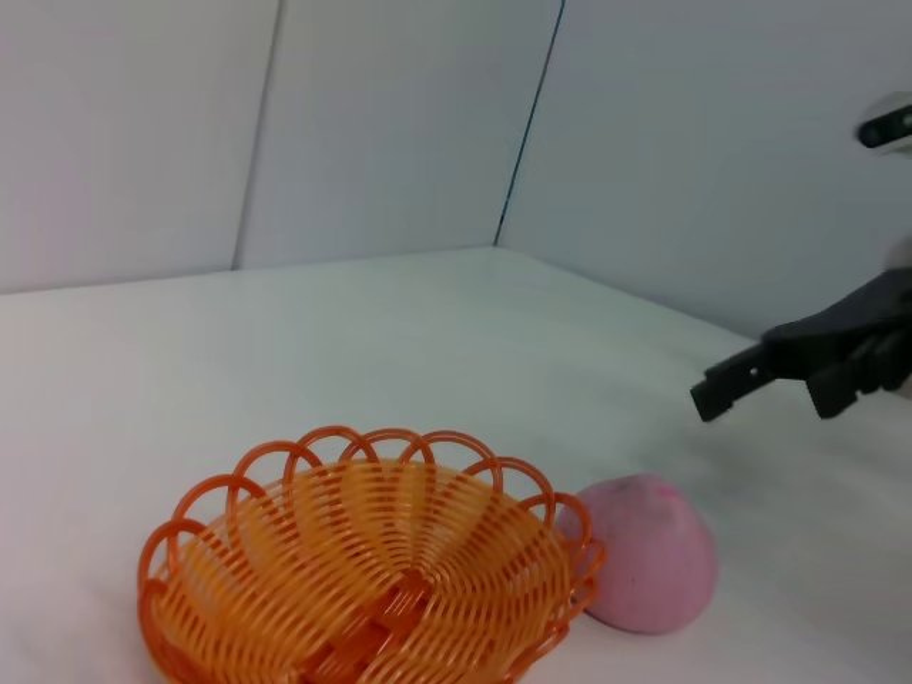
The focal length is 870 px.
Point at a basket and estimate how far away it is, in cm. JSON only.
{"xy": [359, 569], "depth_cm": 30.0}
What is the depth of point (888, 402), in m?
0.70
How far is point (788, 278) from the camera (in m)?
0.78
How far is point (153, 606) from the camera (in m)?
0.23
